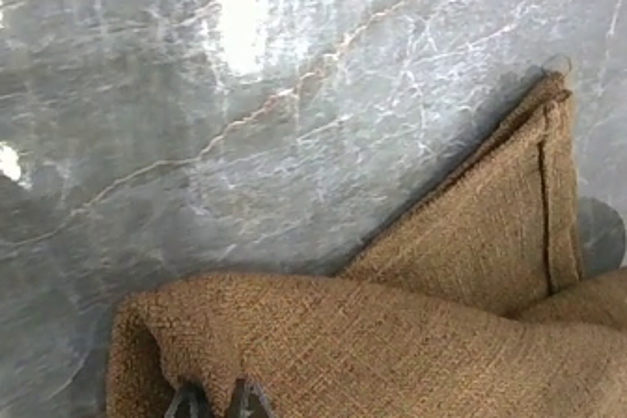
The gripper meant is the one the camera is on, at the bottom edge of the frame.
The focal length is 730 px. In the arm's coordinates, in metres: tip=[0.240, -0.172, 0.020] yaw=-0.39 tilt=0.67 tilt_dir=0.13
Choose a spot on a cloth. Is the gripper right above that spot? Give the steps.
Cloth: pixel (433, 374)
Where the gripper would land: (183, 361)
Gap right in the picture ≈ 0.053 m
Gap up in the picture ≈ -0.010 m
Picture right, in the arm's axes = (cos(yaw), sin(yaw)) = (cos(-0.39), sin(-0.39)) = (0.925, -0.380)
Picture up, in the arm's axes = (-sin(yaw), cos(yaw)) = (0.380, 0.925)
Move = gap right · picture right + gap up · picture up = 0.053 · (0.925, -0.380) + (-0.010) · (0.380, 0.925) = (0.045, -0.029) m
Target = tip + move = (0.240, -0.172) + (0.045, -0.029) = (0.285, -0.201) m
Distance to move = √(0.045² + (-0.029)²) = 0.054 m
Lined up (within 0.02 m)? 0.054 ≥ 0.02, so no
